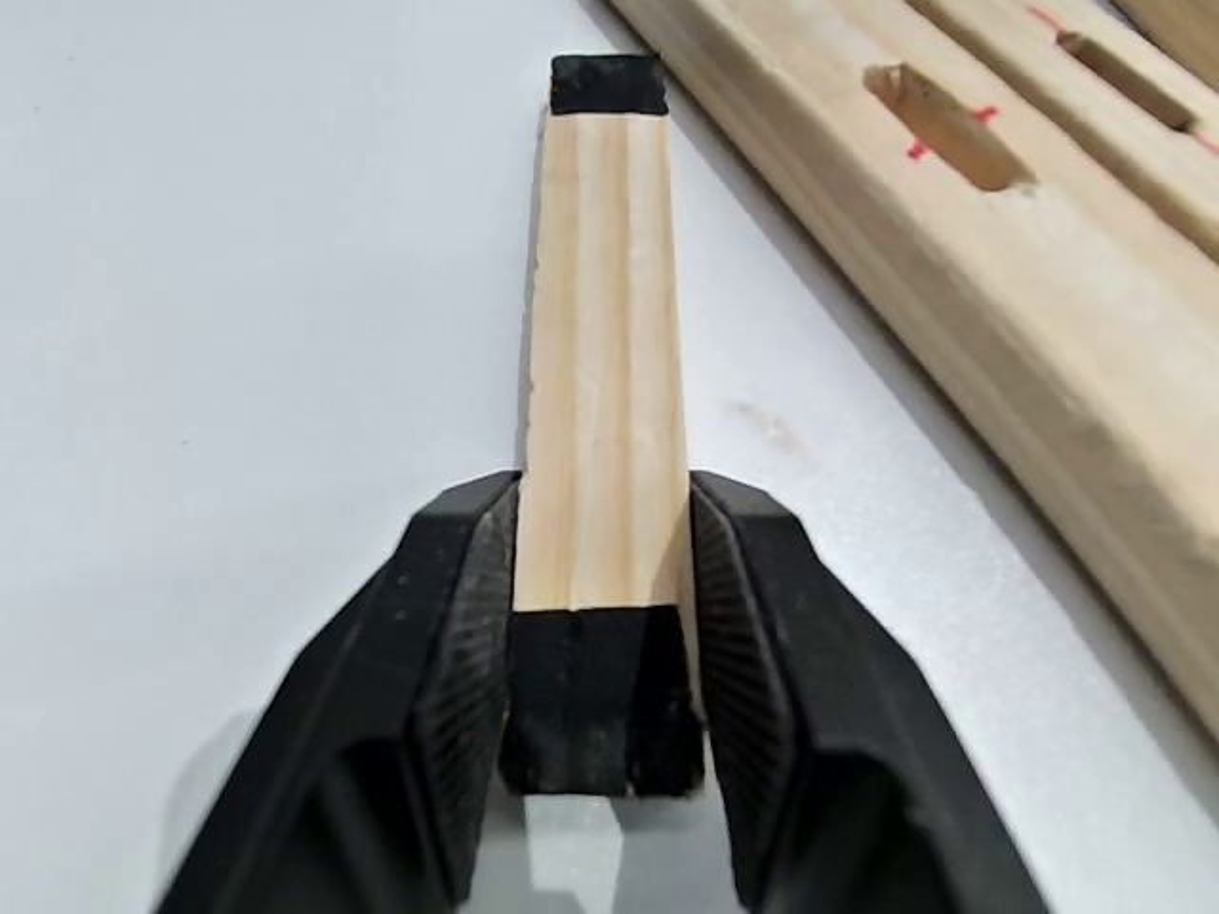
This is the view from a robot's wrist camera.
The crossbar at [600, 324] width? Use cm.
Approx. 2.8 centimetres.
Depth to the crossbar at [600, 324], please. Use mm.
Approx. 111 millimetres.
